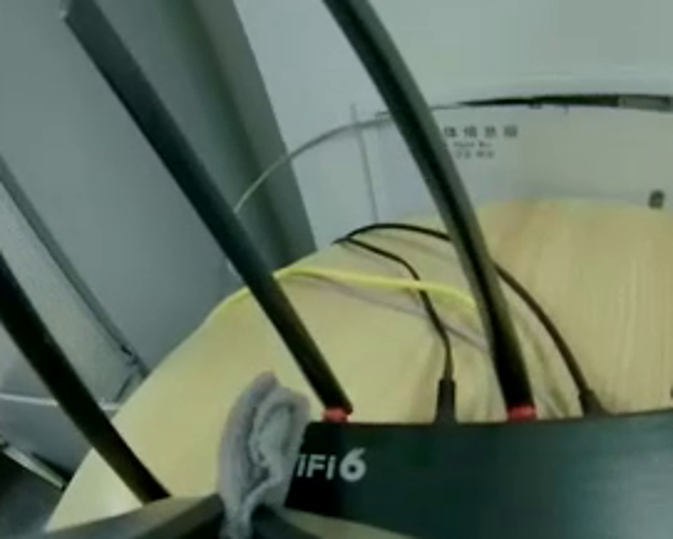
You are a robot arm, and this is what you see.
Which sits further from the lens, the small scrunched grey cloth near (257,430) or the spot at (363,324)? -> the spot at (363,324)
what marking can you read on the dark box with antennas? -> It has white lettering reading "iFi 6", likely "WiFi 6" with the start covered.
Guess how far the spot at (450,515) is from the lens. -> 11.9 centimetres
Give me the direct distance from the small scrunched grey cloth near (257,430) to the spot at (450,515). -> 7.6 centimetres
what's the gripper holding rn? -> a scrunched grey cloth
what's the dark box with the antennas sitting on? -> It's sitting on a light wood table.
